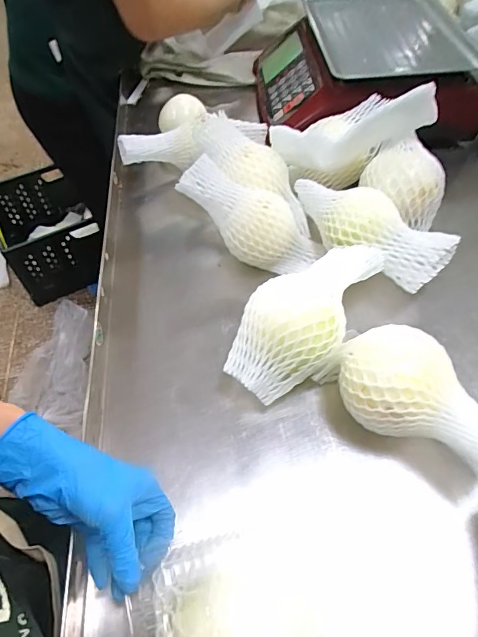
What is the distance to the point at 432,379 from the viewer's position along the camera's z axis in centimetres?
37.8

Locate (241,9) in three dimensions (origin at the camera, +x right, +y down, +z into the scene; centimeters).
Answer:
(0.3, -60.2, 83.3)

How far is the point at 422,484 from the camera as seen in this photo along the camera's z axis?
0.411 meters

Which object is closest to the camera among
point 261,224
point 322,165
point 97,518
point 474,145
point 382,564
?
point 97,518

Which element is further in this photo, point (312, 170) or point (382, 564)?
point (312, 170)

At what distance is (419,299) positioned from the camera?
531 mm

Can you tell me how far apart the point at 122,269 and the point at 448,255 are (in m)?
0.421

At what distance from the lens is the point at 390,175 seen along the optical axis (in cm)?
56.1

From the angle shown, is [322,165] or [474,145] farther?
[474,145]

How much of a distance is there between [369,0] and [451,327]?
0.666 meters

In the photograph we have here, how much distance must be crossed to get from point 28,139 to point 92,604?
265.7 cm

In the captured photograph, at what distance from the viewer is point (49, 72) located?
0.824 metres

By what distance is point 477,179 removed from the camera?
0.695m

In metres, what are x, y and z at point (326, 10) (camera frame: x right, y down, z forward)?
(0.164, -0.578, 0.806)

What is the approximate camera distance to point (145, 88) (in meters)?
0.912

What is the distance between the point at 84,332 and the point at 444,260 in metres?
1.291

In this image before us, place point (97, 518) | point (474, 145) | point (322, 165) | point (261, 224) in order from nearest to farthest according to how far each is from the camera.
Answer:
1. point (97, 518)
2. point (261, 224)
3. point (322, 165)
4. point (474, 145)

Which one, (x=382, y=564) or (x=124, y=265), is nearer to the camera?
(x=382, y=564)

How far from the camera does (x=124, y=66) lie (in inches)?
34.37

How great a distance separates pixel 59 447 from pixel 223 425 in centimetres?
17.9

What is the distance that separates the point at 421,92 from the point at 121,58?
624 millimetres

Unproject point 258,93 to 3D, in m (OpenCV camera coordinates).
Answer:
(0.037, -0.442, 0.838)

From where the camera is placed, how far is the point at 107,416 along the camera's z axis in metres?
0.446
